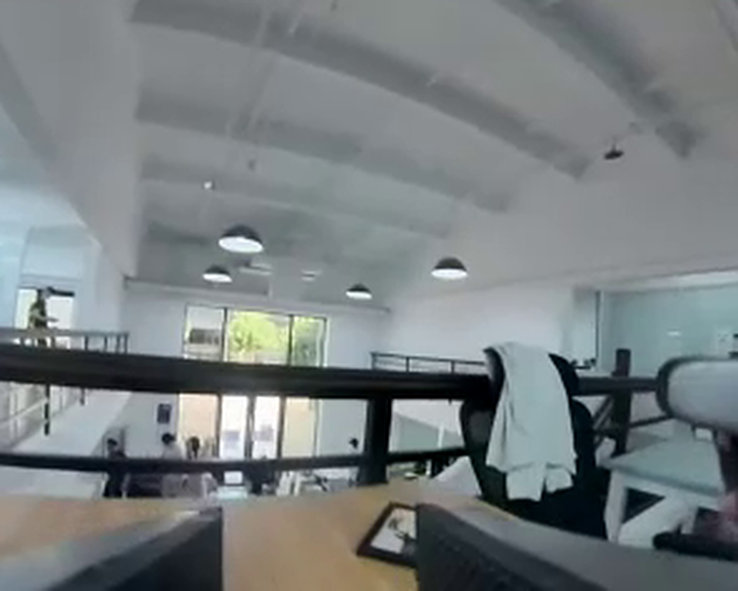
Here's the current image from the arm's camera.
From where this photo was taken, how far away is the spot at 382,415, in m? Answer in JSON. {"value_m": 0.94}
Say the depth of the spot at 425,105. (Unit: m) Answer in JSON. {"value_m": 3.72}
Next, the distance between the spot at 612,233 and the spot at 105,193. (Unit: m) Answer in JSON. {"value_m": 5.90}
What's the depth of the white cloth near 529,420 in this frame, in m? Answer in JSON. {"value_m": 0.91}
